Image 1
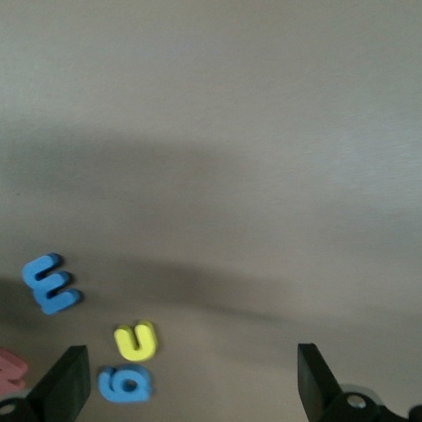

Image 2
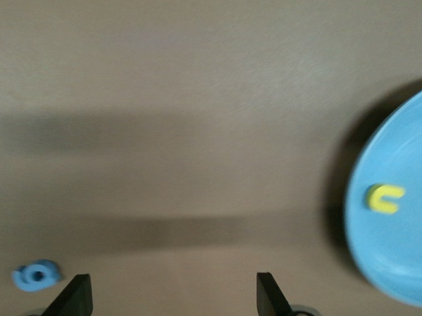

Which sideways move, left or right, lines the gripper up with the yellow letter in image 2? right
